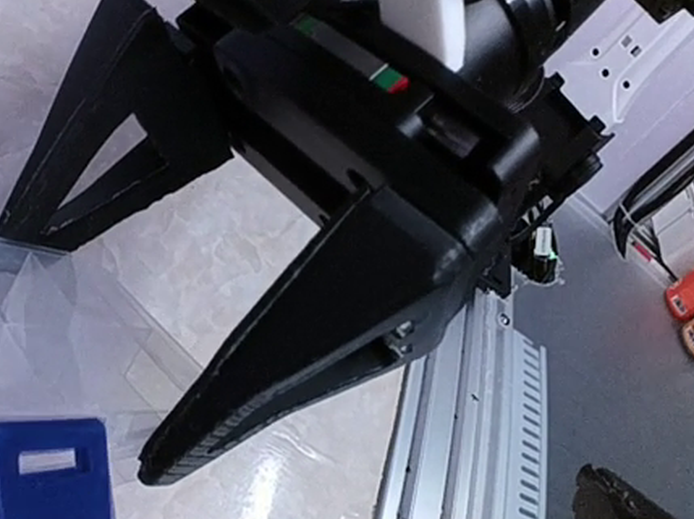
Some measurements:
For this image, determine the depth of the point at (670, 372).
59 cm
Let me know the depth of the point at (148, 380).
12 cm
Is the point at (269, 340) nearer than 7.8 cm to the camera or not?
no
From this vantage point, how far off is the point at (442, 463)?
33 cm
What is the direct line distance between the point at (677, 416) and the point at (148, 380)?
59 cm
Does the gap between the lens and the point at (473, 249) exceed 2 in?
yes
